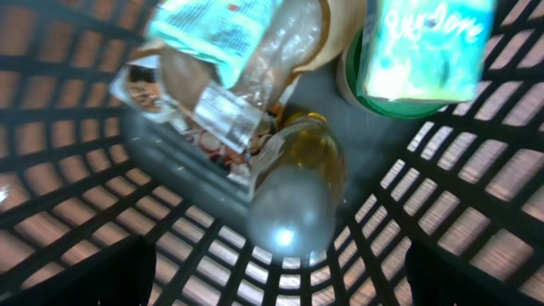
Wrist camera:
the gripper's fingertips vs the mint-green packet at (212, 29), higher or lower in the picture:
lower
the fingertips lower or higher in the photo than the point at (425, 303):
higher
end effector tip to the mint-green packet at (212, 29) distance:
15 cm
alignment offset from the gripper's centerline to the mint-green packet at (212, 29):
left 4 cm, then up 7 cm
